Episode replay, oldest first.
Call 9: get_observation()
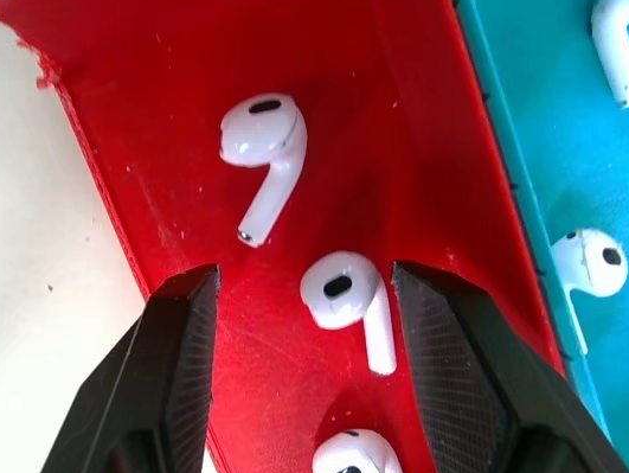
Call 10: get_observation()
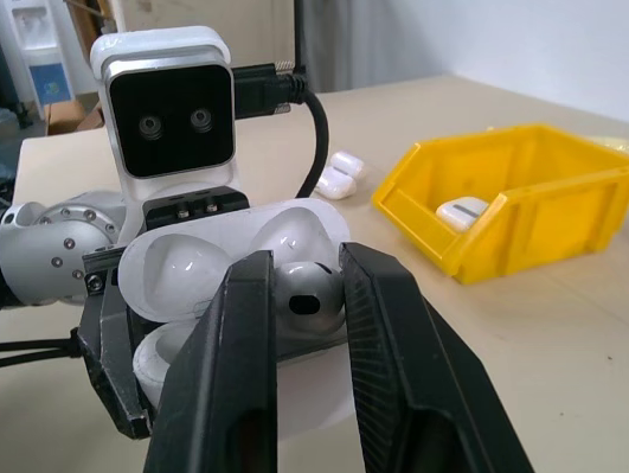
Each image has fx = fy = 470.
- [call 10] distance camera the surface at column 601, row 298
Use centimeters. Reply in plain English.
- Roughly 33.6 centimeters.
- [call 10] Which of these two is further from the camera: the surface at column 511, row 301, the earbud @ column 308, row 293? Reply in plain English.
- The surface at column 511, row 301 is the farther one.
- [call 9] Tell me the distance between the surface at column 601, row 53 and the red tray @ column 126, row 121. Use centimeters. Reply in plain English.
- About 11.4 centimeters, straight-line.
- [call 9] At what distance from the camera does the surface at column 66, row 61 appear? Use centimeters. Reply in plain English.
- Roughly 10.2 centimeters from the viewpoint.
